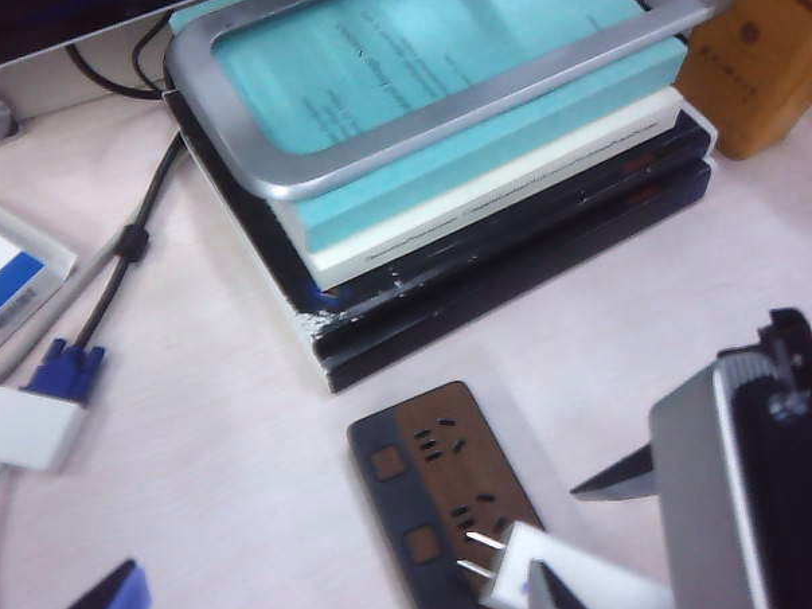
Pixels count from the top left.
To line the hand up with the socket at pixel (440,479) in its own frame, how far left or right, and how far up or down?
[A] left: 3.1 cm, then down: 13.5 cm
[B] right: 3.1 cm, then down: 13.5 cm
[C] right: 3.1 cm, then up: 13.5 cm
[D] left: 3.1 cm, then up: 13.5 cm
[B]

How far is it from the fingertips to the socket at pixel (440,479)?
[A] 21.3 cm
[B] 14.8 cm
[A]

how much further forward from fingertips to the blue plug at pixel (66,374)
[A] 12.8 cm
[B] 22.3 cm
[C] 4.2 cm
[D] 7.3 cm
[B]

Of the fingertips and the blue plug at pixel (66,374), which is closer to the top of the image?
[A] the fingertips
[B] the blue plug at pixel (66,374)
[B]

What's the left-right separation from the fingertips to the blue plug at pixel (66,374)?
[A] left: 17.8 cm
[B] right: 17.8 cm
[A]

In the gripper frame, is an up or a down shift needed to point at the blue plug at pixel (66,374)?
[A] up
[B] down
[B]

